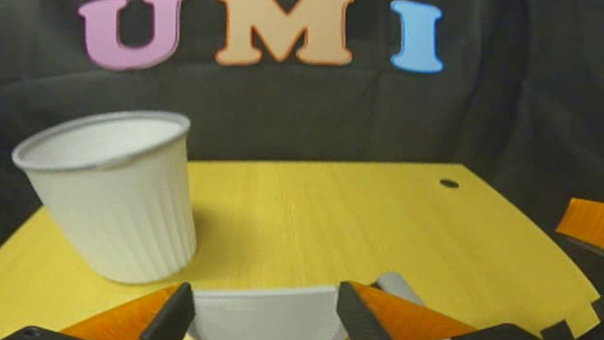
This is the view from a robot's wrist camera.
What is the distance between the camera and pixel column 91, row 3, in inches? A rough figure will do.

19 in.

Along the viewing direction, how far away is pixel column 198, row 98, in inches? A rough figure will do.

26 in.

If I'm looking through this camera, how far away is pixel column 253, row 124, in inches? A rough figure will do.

28 in.

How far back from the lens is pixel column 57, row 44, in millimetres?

495 mm.

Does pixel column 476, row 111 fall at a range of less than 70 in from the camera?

Yes.

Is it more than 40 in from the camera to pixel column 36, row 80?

No.

